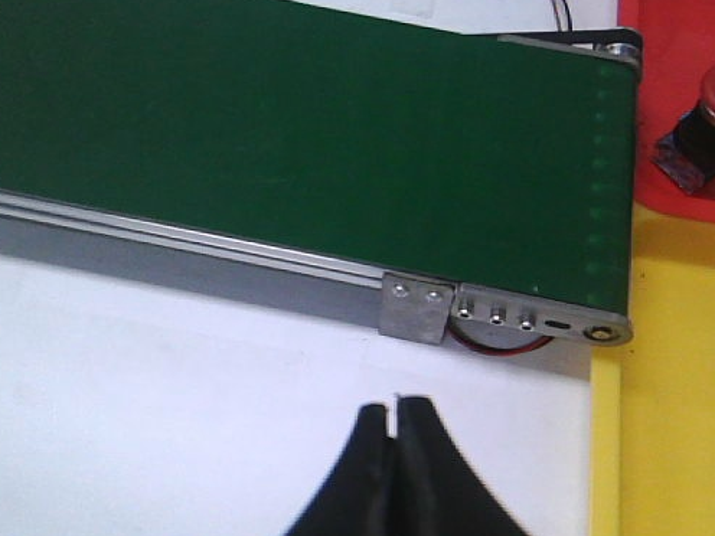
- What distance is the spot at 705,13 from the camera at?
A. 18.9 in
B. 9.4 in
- A.
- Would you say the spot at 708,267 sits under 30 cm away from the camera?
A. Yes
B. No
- B.
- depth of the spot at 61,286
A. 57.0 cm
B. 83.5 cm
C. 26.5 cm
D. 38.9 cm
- D.
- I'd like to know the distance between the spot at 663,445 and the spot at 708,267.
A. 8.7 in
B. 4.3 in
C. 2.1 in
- B.
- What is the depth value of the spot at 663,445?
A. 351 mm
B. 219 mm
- A.
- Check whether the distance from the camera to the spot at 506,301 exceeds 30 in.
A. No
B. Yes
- A.
